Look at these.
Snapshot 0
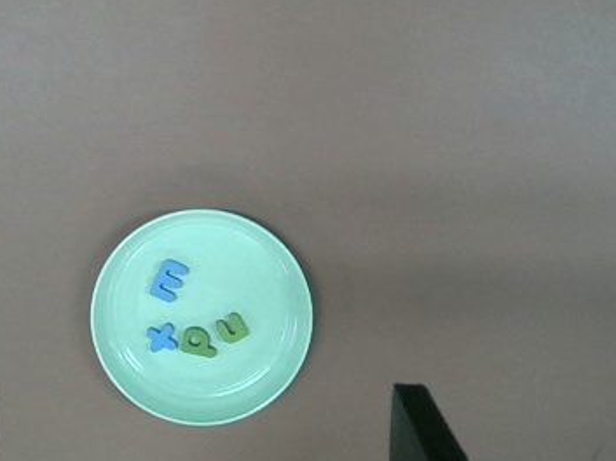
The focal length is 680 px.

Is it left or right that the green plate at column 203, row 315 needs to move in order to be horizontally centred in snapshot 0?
right
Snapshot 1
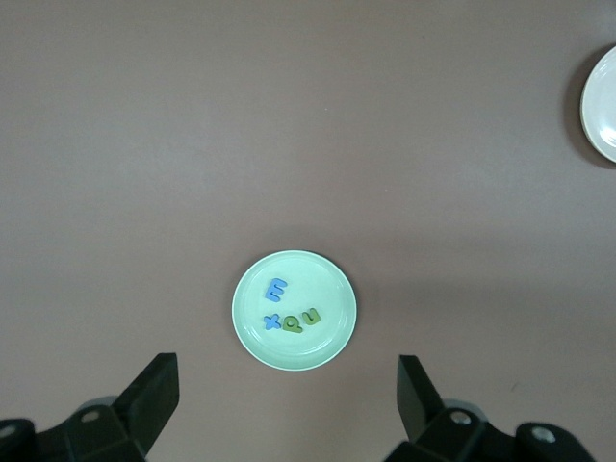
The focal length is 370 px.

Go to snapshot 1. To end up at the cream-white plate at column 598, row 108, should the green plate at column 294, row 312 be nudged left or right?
right
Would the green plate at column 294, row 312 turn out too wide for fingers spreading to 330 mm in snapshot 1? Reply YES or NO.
NO
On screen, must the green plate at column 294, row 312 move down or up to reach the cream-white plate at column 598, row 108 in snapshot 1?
up
